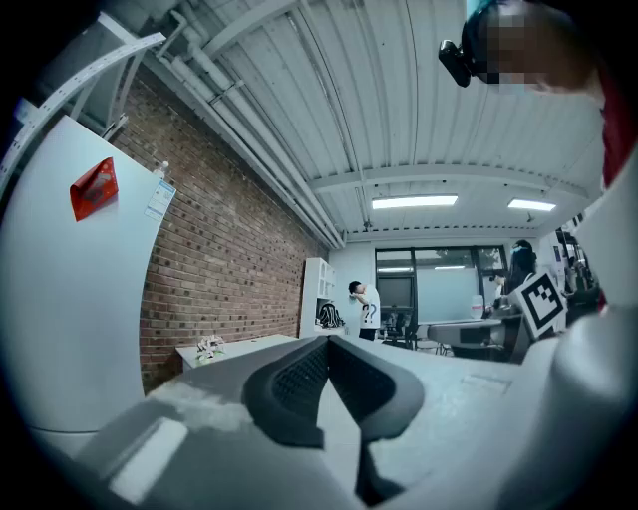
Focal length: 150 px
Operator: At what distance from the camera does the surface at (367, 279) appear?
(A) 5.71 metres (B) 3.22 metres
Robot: (B)
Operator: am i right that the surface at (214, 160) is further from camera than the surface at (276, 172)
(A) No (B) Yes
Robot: (A)
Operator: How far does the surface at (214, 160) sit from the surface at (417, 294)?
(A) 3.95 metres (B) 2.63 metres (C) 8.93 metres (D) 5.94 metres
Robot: (A)
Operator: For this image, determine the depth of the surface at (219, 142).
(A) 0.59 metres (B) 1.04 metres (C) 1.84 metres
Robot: (B)
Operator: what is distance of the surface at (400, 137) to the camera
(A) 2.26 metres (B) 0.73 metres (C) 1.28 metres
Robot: (C)
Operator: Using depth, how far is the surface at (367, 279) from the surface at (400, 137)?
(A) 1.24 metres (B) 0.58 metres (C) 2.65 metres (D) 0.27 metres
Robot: (C)
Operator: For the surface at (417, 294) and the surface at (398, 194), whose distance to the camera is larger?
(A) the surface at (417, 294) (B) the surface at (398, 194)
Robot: (A)
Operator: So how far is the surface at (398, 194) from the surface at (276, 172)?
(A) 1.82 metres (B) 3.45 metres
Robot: (A)
